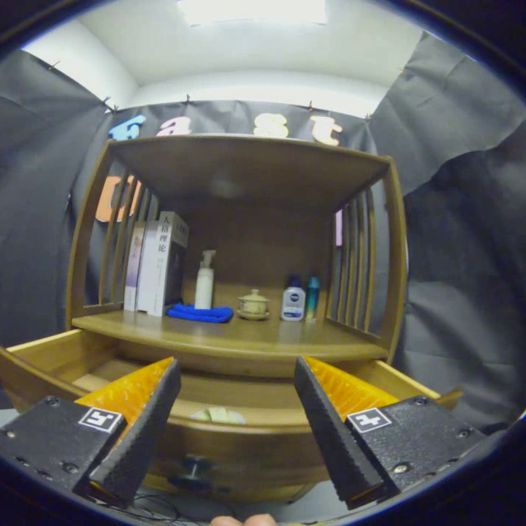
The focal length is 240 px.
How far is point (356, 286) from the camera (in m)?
0.456
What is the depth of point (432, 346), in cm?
57.5
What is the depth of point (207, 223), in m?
0.675
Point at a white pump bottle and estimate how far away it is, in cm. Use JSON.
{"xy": [204, 275], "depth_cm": 61.5}
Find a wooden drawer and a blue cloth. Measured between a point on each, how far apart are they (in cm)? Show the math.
Wooden drawer: at (85, 353), depth ≈ 32.2 cm
Blue cloth: at (218, 315), depth ≈ 50.7 cm
Difference across the image ≈ 23.4 cm
Depth difference = 50.7 - 32.2 = 18.5 cm
Straight-line distance = √(difference across the image² + depth difference²) = √(23.4² + 18.5²) = 29.8 cm
